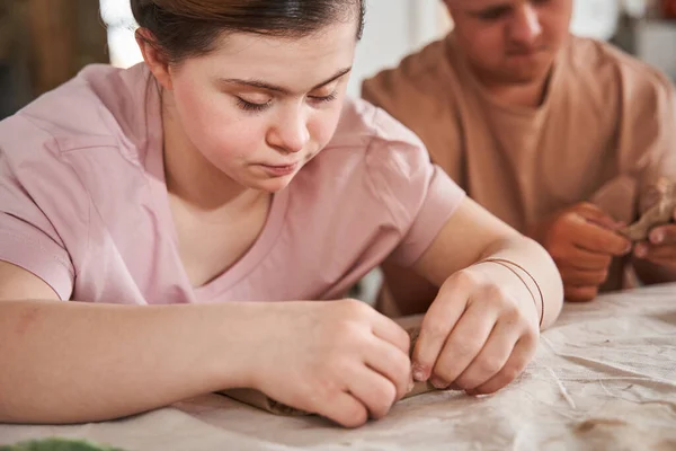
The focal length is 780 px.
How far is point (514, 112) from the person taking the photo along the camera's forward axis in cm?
138

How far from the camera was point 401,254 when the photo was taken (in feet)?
3.48

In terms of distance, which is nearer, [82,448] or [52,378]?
[82,448]

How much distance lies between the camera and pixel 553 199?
140 centimetres

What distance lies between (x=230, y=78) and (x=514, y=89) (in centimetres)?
77

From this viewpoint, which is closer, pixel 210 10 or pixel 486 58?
pixel 210 10

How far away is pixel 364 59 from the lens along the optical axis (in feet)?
11.8

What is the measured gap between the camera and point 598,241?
113 centimetres

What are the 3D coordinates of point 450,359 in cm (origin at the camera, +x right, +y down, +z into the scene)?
(10, 12, 72)

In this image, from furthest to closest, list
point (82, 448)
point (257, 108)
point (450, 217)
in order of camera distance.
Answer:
point (450, 217) > point (257, 108) > point (82, 448)

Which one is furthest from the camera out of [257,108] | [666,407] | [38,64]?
[38,64]

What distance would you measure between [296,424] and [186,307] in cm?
14

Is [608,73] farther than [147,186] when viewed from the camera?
Yes

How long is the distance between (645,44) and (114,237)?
2.54 m

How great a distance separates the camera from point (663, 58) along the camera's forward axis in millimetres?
2938

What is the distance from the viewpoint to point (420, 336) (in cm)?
73

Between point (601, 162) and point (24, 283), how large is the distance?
1.02m

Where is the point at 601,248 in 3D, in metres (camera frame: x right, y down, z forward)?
(0.38, 0.03, 1.14)

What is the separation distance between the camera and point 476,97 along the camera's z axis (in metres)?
1.41

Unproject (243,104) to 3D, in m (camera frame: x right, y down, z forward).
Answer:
(-0.09, -0.12, 0.79)

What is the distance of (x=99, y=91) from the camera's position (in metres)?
0.95

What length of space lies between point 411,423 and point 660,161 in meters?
0.84

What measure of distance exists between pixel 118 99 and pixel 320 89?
11.6 inches
